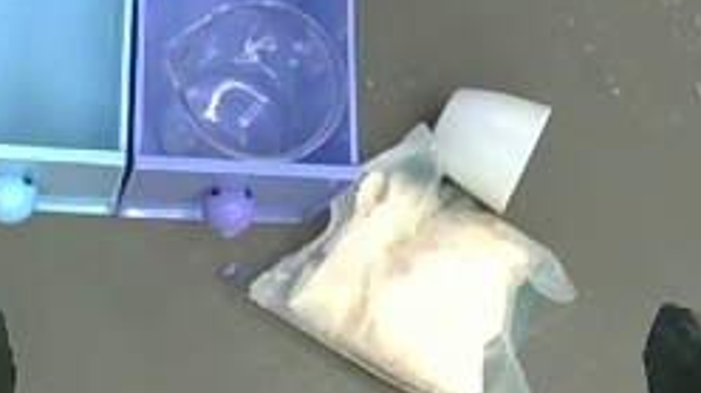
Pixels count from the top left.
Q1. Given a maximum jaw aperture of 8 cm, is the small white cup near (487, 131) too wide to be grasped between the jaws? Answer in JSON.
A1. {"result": false}

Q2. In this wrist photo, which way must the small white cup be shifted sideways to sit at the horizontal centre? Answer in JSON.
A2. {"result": "left"}

